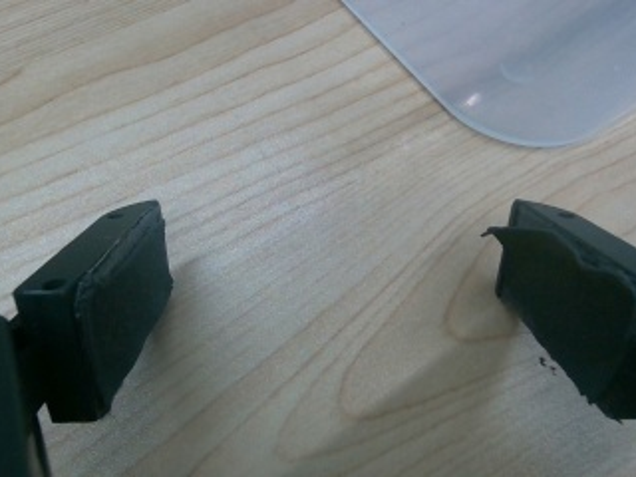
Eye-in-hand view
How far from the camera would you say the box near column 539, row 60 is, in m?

0.137 m

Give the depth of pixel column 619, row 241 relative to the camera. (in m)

0.074 m

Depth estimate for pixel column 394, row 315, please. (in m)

0.102 m

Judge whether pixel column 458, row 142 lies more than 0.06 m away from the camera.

yes

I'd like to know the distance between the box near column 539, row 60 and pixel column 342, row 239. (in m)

0.089 m

